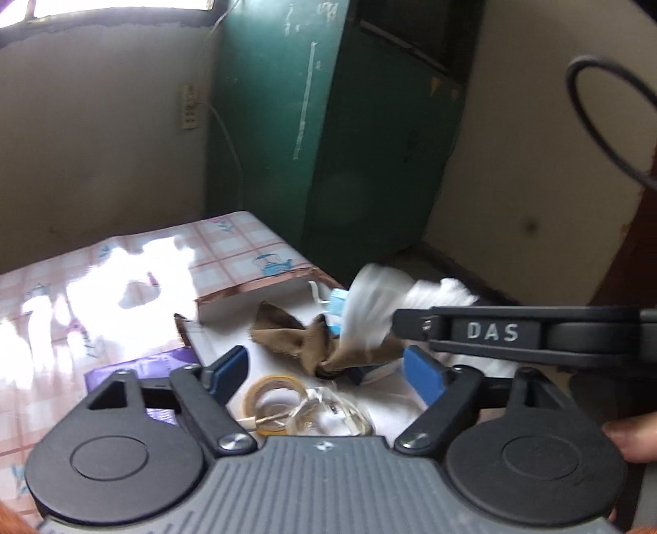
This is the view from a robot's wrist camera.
As for the spot at pixel 68,346 and the spot at pixel 570,230, the farther away is the spot at pixel 570,230.
The spot at pixel 148,370 lies at roughly 19.1 cm from the camera.
By my estimate, the spot at pixel 79,204 is 74.1 cm from the camera.
The spot at pixel 126,143 sits 76.8 cm from the camera.
